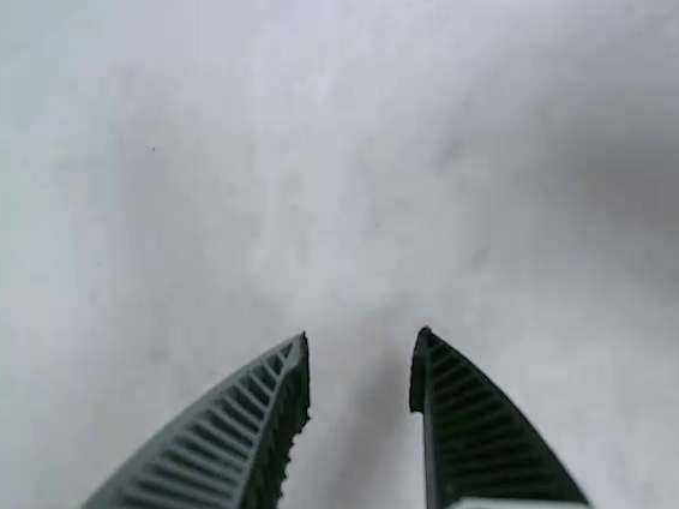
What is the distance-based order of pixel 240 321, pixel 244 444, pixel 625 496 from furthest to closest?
pixel 240 321 > pixel 625 496 > pixel 244 444

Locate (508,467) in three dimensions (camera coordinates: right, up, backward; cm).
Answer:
(2.6, -3.3, -8.4)

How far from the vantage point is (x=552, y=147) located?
15.1 centimetres

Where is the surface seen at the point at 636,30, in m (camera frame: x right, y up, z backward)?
(0.081, 0.061, -0.149)

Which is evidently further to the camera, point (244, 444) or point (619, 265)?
point (619, 265)

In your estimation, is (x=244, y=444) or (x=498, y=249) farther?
(x=498, y=249)

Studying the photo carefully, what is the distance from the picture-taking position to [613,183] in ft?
0.476

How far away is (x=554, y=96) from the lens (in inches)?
6.06

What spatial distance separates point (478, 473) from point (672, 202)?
0.098 m

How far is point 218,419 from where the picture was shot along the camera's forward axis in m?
0.096

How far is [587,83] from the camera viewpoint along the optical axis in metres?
0.152

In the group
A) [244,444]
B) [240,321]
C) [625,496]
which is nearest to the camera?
[244,444]

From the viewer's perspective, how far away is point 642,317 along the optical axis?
13.7cm

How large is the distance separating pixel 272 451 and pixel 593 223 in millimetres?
102

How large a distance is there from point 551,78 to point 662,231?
5.2 cm

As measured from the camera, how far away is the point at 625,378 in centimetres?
13.6

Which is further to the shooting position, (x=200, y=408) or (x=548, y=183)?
(x=548, y=183)

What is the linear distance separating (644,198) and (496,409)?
3.21 inches

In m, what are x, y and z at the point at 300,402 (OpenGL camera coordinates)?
(-0.008, -0.032, -0.117)

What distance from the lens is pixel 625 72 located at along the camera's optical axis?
0.490ft

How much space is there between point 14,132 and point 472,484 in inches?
8.25

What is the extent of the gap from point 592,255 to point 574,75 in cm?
5.2

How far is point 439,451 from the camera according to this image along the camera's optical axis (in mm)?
89
